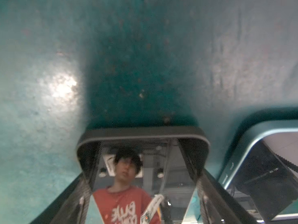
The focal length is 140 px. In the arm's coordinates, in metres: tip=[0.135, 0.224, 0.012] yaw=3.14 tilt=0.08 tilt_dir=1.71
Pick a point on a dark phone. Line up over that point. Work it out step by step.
Dark phone: pixel (143, 136)
Going straight down, the gripper lands at: (142, 171)
Gap right in the image ~ 0.001 m
Gap up in the image ~ 0.041 m
Image right, in the arm's axes = (cos(yaw), sin(yaw)) = (cos(3.14), sin(3.14)) = (-1.000, 0.002)
Image up, in the arm's axes = (-sin(yaw), cos(yaw)) = (-0.002, -1.000)
Move = gap right * image right + gap up * image up = 0.001 * (-1.000, 0.002) + 0.041 * (-0.002, -1.000) = (-0.001, -0.041) m
Target = tip + move = (0.135, 0.224) + (-0.001, -0.041) = (0.134, 0.183) m
Length of the move = sqrt((-0.001)**2 + (-0.041)**2) = 0.041 m
Lined up before moving (within 0.02 m)? 0.041 >= 0.02, so no
